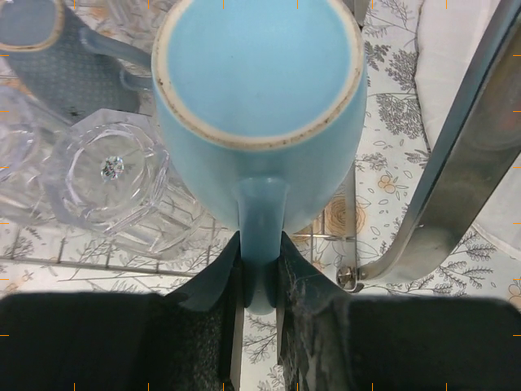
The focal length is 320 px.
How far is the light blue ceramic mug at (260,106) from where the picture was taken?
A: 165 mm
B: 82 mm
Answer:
B
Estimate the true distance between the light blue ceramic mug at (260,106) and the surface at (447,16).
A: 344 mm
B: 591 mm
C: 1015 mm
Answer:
A
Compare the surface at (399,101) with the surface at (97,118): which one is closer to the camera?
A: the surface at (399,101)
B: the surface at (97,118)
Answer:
B
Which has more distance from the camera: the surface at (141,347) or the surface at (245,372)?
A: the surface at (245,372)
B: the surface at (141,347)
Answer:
A
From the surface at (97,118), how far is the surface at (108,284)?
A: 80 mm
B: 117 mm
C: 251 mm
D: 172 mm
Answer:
D
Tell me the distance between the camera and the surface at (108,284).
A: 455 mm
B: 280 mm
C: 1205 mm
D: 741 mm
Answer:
B
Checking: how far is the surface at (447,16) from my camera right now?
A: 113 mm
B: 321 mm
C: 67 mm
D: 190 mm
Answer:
B
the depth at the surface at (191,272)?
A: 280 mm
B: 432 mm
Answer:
A
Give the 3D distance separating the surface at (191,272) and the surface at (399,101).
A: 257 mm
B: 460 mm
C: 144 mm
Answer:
A
